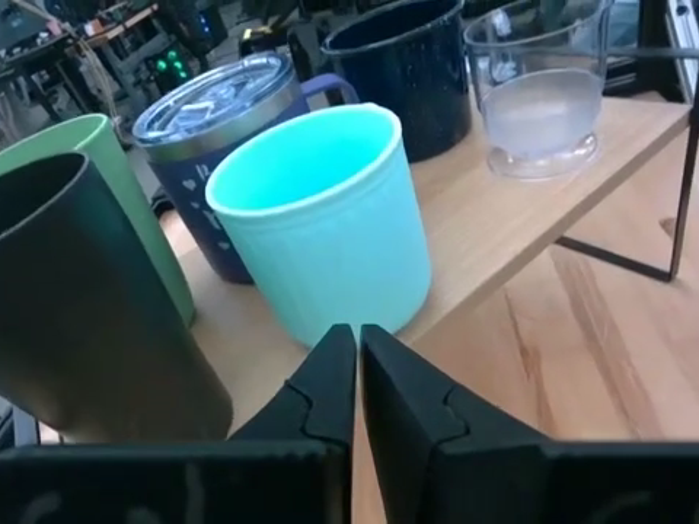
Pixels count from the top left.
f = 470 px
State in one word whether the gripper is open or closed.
closed
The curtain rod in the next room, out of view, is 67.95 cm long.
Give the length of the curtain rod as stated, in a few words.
67.95 cm
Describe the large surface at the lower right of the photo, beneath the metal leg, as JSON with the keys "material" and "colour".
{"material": "wood", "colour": "light brown"}
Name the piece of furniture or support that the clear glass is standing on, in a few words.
a small wooden shelf
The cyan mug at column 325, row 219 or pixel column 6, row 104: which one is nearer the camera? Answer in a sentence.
It's the cyan mug at column 325, row 219.
